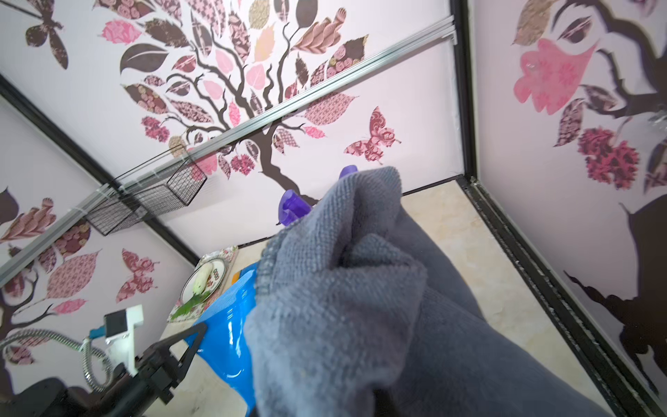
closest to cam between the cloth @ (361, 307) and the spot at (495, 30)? the cloth @ (361, 307)
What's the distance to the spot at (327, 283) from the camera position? 6.5 cm
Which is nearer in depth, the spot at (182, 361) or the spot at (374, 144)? the spot at (182, 361)
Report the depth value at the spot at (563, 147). 37.9 cm
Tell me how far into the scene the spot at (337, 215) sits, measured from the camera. 7.9 cm
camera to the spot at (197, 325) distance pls 42.3 cm
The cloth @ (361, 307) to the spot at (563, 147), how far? 50.4 cm
